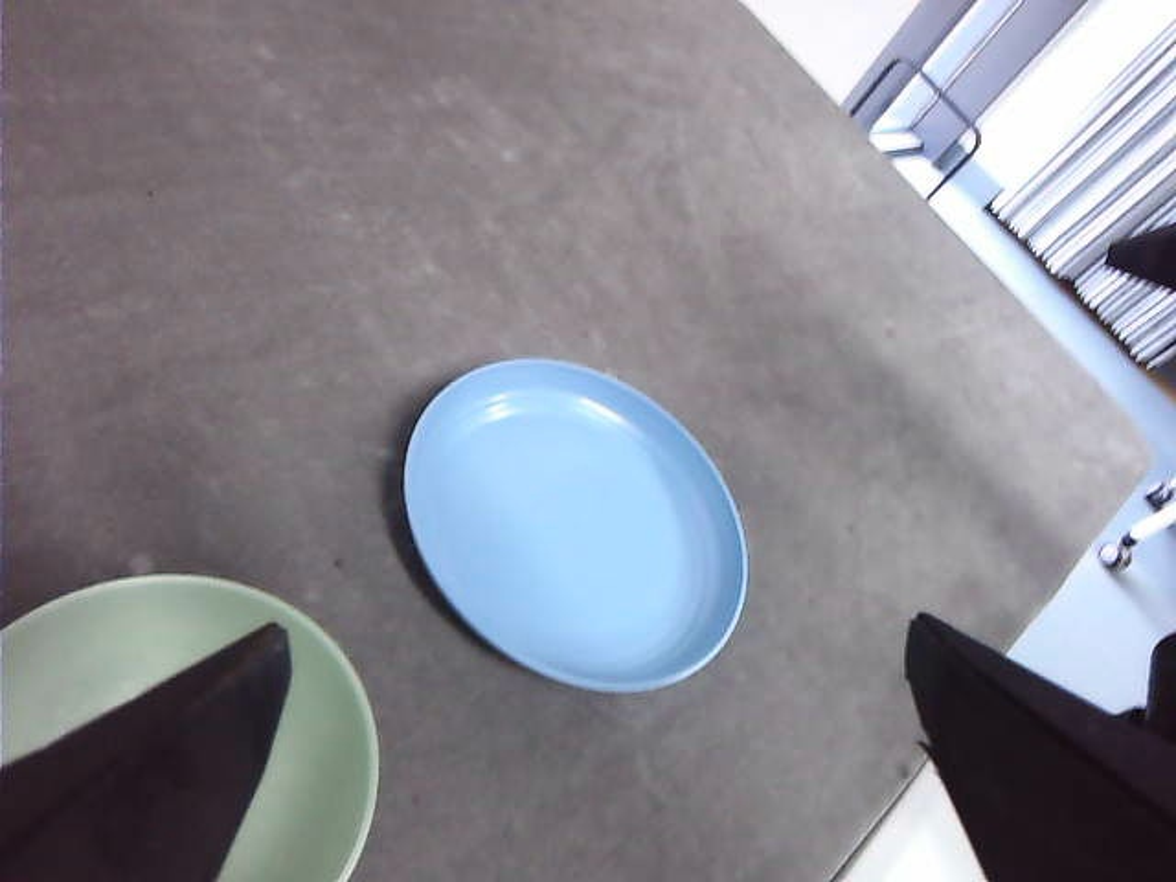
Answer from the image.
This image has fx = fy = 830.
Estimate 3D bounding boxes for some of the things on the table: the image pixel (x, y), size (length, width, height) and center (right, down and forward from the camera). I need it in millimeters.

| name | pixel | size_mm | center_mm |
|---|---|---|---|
| blue plate | [563, 513] | [194, 186, 20] | [-1, 41, 459] |

